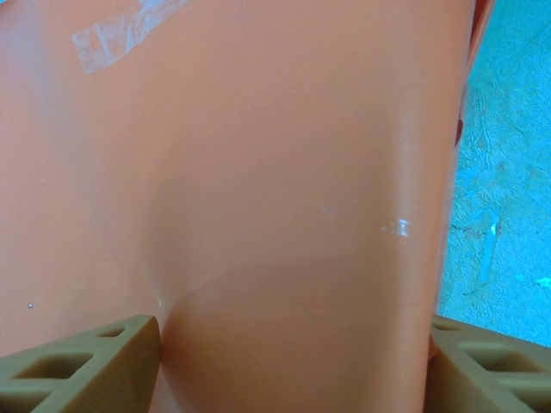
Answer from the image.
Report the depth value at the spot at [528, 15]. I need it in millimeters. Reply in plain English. That's 126 millimetres.
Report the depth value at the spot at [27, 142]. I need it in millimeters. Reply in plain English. That's 125 millimetres.
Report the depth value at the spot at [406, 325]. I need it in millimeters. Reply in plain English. That's 66 millimetres.
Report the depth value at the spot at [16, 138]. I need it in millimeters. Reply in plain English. That's 127 millimetres.
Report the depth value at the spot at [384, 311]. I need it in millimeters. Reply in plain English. That's 67 millimetres.
